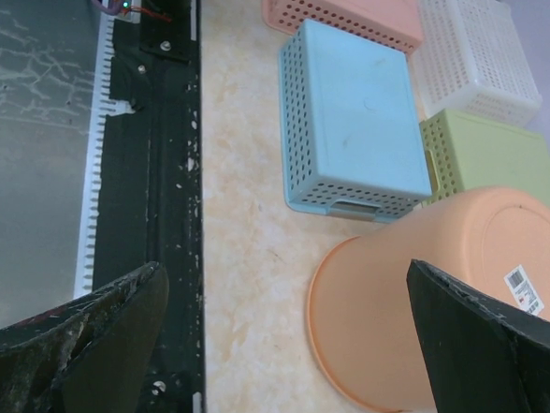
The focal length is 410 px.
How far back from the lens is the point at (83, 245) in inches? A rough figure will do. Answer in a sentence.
The distance from the camera to the point at (83, 245) is 17 in.
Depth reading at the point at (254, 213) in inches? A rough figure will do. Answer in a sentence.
The point at (254, 213) lies at roughly 21 in from the camera.
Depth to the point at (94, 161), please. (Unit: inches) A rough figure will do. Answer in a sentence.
Judging by eye, the point at (94, 161) is 19 in from the camera.
